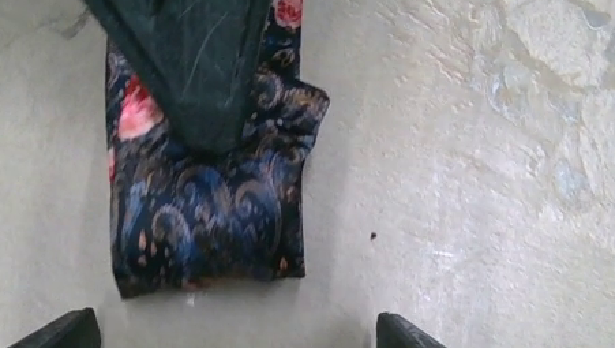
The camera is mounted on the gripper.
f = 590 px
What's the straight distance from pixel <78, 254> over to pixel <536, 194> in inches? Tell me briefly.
5.3in or so.
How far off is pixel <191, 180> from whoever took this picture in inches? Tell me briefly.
5.3in from the camera.
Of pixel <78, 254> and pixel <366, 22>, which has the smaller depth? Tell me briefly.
pixel <78, 254>
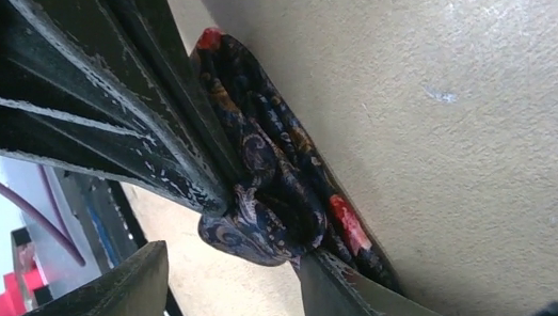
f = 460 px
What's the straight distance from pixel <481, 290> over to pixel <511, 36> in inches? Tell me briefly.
2.4in or so.
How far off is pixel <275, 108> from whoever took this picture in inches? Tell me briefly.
5.9in from the camera.
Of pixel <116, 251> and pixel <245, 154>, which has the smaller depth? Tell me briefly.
pixel <245, 154>
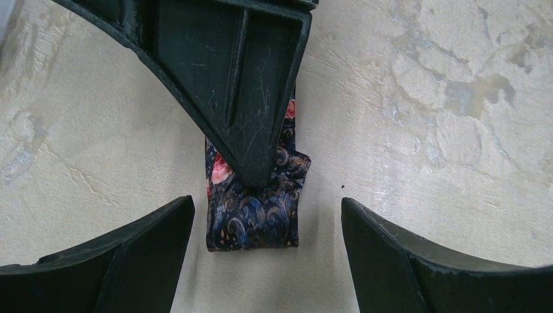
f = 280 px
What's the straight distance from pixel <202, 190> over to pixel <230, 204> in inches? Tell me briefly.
1.6in or so.
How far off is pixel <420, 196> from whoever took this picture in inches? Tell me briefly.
6.8in from the camera.
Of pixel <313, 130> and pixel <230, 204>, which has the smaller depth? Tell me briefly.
pixel <230, 204>
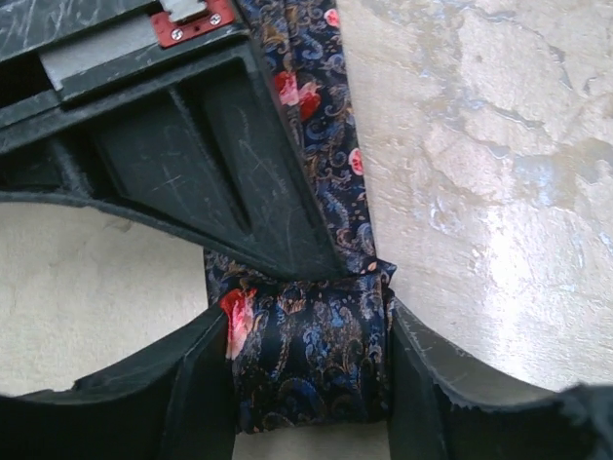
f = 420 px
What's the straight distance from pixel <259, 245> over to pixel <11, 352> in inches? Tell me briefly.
4.4in or so.
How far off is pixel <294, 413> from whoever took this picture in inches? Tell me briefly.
4.8in from the camera.
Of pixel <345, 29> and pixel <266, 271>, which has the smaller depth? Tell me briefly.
pixel <266, 271>
